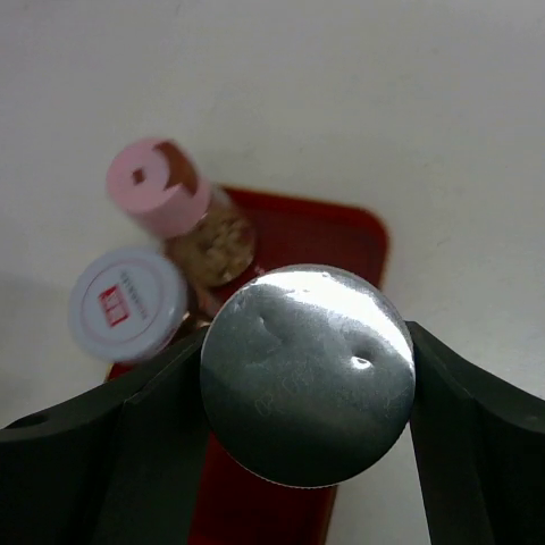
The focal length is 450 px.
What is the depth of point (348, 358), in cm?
11.0
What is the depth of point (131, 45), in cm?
42.7
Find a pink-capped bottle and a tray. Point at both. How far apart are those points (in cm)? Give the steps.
Pink-capped bottle: pixel (156, 184), depth ≈ 23.3 cm
Tray: pixel (244, 510), depth ≈ 27.8 cm
Gap in the image plane ≈ 19.8 cm
Depth gap = 27.8 - 23.3 = 4.5 cm
Total distance = √(gap in the image plane² + depth gap²) = √(19.8² + 4.5²) = 20.3 cm
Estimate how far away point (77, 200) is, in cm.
37.5
